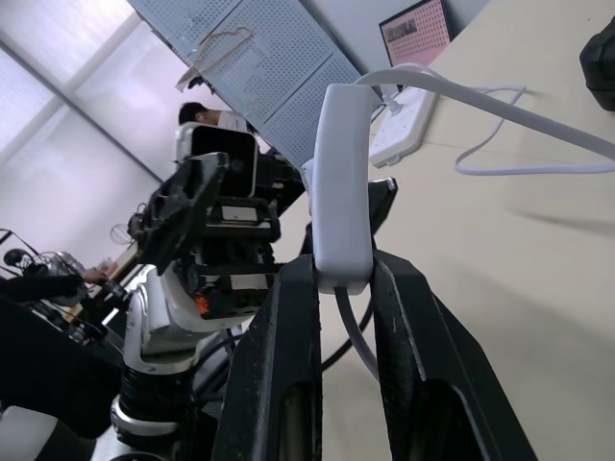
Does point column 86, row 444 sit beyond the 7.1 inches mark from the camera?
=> Yep
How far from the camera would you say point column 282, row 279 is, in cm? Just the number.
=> 7.9
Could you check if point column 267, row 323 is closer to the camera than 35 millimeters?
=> Nope
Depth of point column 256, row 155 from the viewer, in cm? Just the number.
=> 22.4
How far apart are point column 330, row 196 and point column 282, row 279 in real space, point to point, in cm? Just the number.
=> 2.7
